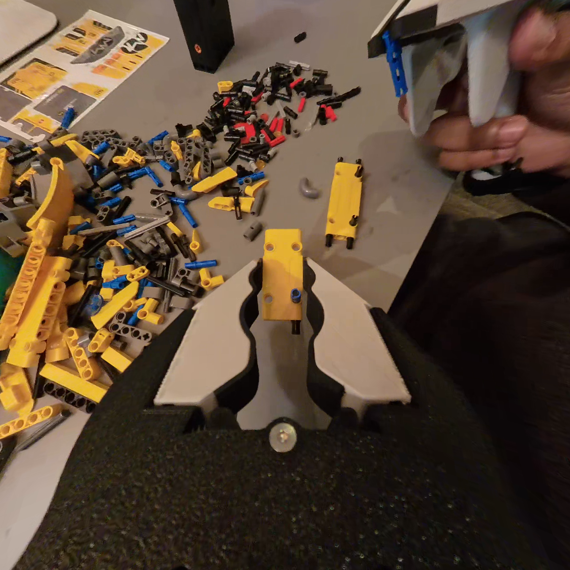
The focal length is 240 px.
What is the distance between the camera and the printed sheet located at (77, 61)? Answer in a sentence. The camera is separated from the printed sheet located at (77, 61) by 10.7 inches.
Any idea how far the surface at (378, 366) is from the printed sheet located at (77, 61)? Answer in a sentence. The 3D distance between the surface at (378, 366) and the printed sheet located at (77, 61) comes to 17.0 inches.
What distance is the surface at (378, 366) from the camera at? Answer in a sentence. The scene depth at the surface at (378, 366) is 2.8 inches.
Of the two, the blue pin located at (295, 295) and the surface at (446, 297), which one is farther back? Answer in a sentence. Between the blue pin located at (295, 295) and the surface at (446, 297), the more distant from the lens is the surface at (446, 297).
In this picture, how far from the camera is the surface at (136, 191)? Answer in a sentence. The camera sees the surface at (136, 191) at a depth of 8.3 inches.
Any idea how far the surface at (446, 297) is from the blue pin located at (295, 295)? Answer in a sentence. Measured in 3D, the distance from the surface at (446, 297) to the blue pin located at (295, 295) is 7.3 inches.
Say the depth of the surface at (9, 364). Answer in a sentence. The scene depth at the surface at (9, 364) is 6.2 inches.
